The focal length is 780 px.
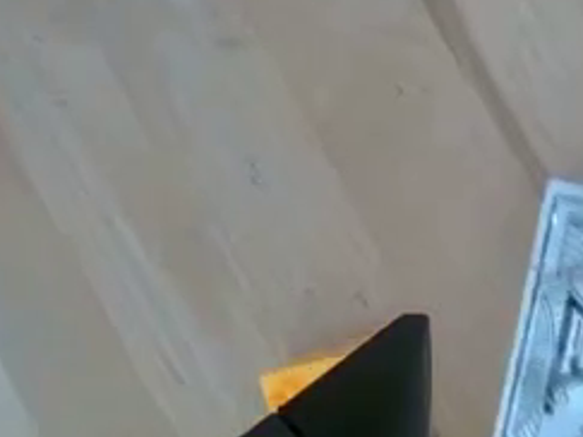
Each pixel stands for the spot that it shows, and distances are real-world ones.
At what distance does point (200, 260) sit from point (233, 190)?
2.5 centimetres

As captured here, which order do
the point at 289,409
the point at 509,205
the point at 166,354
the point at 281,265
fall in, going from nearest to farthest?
the point at 289,409, the point at 509,205, the point at 281,265, the point at 166,354

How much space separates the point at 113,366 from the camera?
0.877 ft

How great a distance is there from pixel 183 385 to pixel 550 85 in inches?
5.72

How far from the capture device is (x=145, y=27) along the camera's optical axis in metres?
0.246

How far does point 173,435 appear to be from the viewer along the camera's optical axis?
0.260 metres

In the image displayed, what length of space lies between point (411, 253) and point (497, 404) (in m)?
0.048

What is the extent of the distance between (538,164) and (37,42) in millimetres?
164

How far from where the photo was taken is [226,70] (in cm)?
23.5

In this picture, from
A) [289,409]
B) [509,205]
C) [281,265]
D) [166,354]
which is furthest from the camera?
[166,354]

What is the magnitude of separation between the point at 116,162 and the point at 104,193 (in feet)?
0.036

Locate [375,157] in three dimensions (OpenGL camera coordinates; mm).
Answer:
(24, 17, -216)

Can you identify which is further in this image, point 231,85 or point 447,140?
point 231,85

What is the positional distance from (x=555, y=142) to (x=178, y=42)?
116 mm

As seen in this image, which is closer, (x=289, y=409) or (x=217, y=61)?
(x=289, y=409)

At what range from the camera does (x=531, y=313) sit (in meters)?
0.182

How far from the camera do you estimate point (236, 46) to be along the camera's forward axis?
0.233 metres

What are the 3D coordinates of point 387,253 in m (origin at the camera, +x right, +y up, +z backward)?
(0.027, -0.010, -0.218)

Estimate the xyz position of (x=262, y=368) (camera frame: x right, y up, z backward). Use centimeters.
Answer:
(-0.7, -4.5, -24.2)

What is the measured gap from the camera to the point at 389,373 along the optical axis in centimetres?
8.4

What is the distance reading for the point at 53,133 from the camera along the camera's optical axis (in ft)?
0.875

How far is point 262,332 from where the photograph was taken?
240 mm
